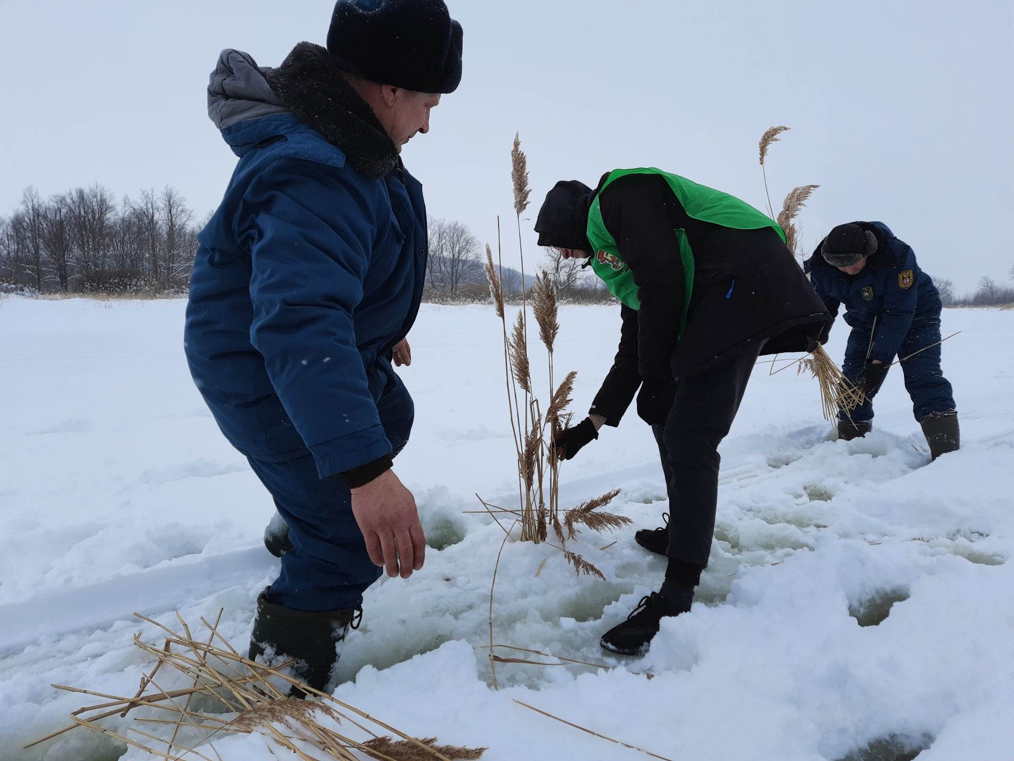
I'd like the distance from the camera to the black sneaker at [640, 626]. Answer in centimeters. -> It's roughly 191.9 centimeters from the lens.
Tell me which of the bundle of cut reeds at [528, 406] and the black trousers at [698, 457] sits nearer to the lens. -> Should be the black trousers.
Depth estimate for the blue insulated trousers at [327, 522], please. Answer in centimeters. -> Depth: 165.9 centimeters.
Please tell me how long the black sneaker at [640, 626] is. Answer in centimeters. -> It's about 26.4 centimeters long.
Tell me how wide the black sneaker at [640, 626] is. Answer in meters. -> 0.106 meters, roughly.
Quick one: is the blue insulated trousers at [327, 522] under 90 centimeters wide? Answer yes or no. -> yes
